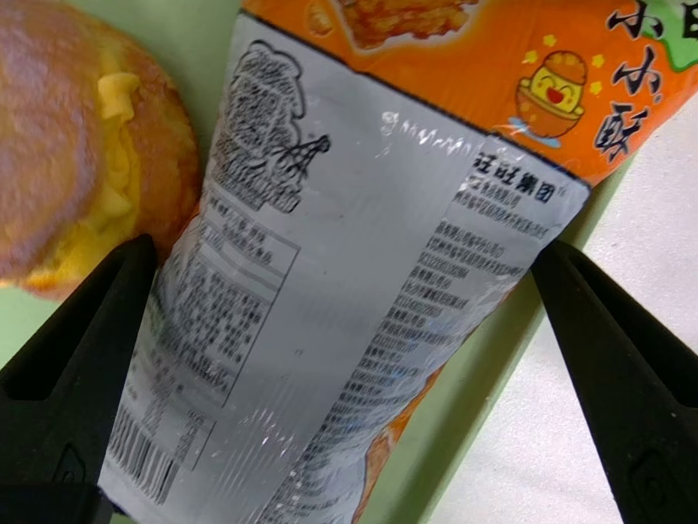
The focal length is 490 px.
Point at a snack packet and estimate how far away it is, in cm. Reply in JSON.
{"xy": [432, 119], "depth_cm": 8.1}
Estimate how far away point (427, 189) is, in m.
0.084
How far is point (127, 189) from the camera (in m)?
0.115
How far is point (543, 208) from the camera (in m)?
0.088
